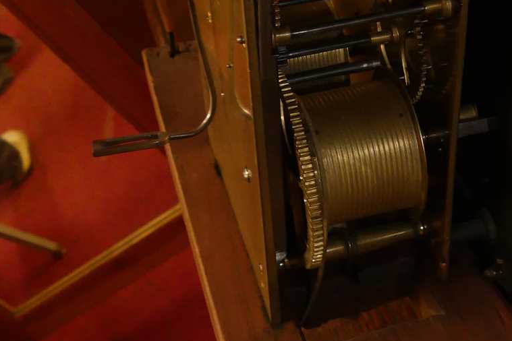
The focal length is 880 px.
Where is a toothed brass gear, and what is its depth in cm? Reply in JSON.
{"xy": [306, 179], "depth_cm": 34.8}
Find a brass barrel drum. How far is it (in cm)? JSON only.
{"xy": [358, 158], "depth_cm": 35.5}
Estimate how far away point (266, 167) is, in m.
0.345
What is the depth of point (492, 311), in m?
0.393
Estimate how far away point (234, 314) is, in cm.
40.2
